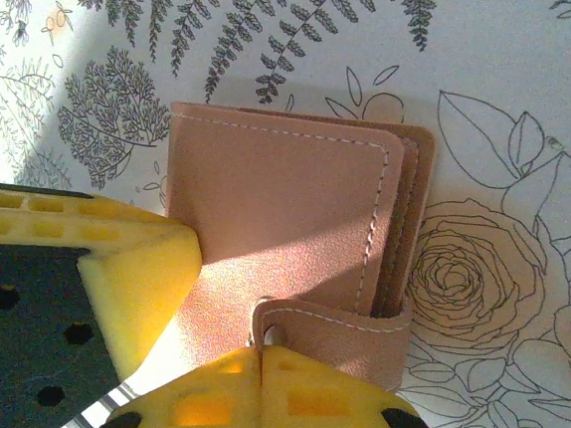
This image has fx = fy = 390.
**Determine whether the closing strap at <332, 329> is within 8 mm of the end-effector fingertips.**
nope

